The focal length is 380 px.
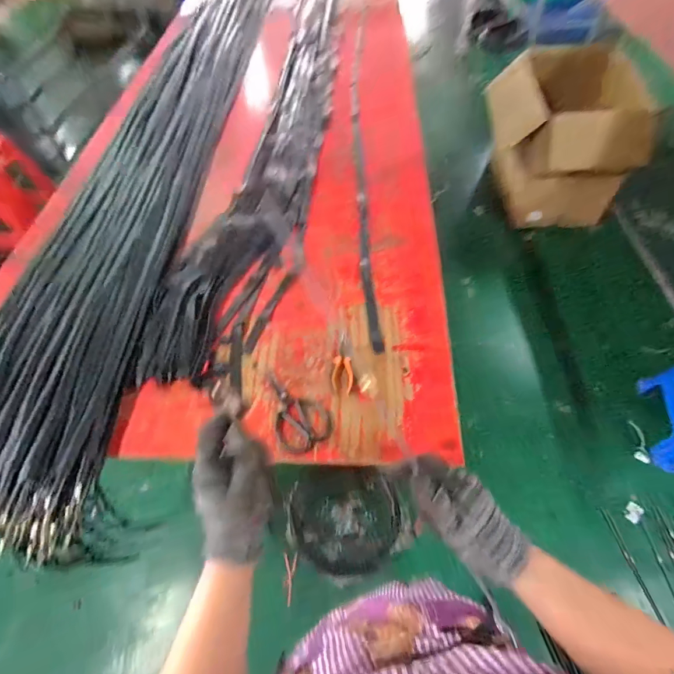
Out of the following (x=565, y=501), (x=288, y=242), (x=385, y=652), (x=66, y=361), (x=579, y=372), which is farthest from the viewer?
(x=579, y=372)

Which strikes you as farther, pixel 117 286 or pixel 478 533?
pixel 117 286

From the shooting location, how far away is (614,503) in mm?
1275

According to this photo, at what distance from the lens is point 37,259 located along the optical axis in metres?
1.086

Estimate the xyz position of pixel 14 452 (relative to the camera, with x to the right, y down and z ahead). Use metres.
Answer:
(-0.606, 0.220, 0.701)

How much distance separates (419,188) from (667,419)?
129.4 cm

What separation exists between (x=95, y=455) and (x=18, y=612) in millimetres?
1042

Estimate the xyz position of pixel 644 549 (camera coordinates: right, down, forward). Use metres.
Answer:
(1.035, 0.718, 1.194)

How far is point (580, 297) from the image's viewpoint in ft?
5.631

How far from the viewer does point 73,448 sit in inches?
27.72

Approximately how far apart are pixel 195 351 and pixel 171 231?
0.418 m

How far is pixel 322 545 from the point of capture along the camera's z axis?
4.130ft

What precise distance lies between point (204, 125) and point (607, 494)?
1.980 metres

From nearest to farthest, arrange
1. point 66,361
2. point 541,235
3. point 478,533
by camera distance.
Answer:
1. point 478,533
2. point 66,361
3. point 541,235

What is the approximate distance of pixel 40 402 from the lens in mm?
756

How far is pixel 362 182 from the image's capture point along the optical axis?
122.7 centimetres

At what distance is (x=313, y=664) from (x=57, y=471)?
0.568m

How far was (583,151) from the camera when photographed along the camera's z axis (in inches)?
68.30

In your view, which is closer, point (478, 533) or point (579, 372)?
point (478, 533)

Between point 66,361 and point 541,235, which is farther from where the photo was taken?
point 541,235

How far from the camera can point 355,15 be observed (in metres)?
1.845

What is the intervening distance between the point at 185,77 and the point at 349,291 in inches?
52.67

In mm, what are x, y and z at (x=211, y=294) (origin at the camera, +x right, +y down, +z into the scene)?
(-317, -102, 967)
